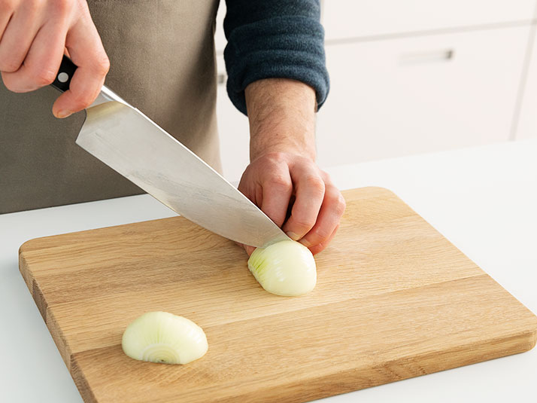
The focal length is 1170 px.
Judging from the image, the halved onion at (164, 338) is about 6.4 cm long.
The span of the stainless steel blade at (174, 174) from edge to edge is 4.9 cm.
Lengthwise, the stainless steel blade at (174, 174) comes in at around 19.4 cm.
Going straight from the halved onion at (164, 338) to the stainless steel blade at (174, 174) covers 17.3 cm.
